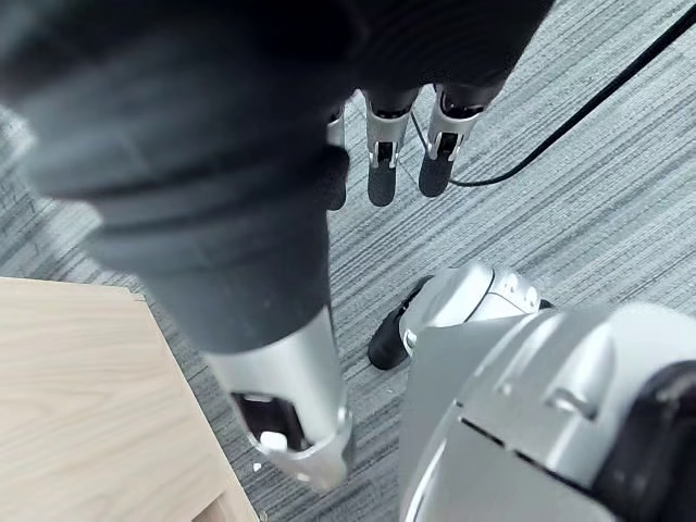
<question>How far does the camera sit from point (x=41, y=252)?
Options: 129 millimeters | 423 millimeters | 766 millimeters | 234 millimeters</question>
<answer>766 millimeters</answer>
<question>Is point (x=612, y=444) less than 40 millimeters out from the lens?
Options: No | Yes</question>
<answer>No</answer>
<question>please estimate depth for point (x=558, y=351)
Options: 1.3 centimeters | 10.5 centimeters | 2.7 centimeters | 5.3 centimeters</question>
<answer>10.5 centimeters</answer>
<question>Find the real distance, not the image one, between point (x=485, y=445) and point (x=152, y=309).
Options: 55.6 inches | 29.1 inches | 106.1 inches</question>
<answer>29.1 inches</answer>
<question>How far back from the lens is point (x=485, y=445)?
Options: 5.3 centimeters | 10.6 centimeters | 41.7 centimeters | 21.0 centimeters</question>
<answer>10.6 centimeters</answer>
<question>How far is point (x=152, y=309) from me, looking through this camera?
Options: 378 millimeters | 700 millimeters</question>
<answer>700 millimeters</answer>
